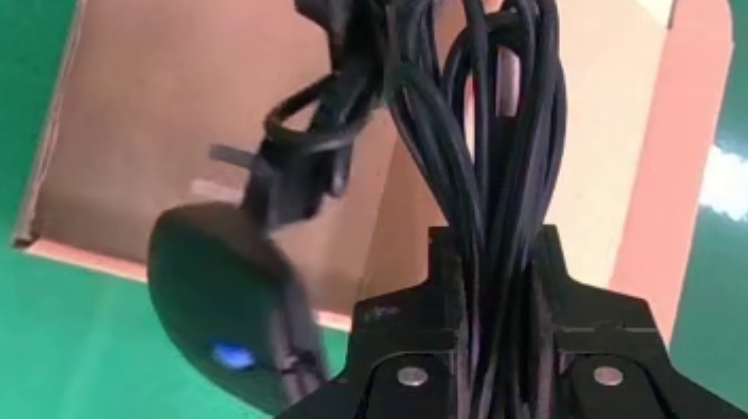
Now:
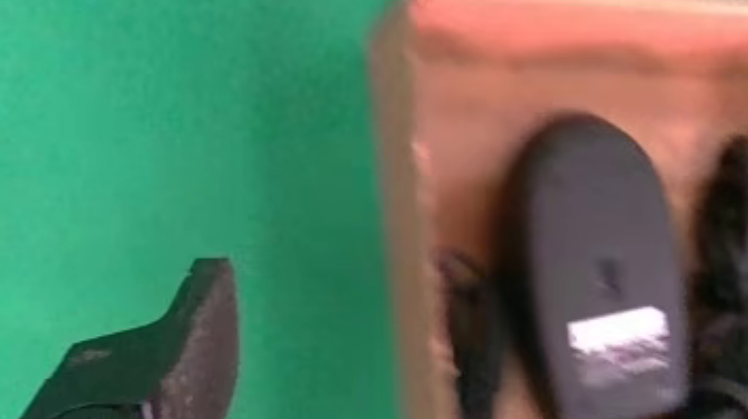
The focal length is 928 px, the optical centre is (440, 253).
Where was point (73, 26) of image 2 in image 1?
out of view
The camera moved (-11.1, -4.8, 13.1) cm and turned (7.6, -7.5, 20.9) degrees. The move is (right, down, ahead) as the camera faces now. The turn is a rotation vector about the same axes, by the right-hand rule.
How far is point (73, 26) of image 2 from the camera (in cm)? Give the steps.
In image 1: out of view, so can't triangulate
Estimated depth ≈ 29.1 cm
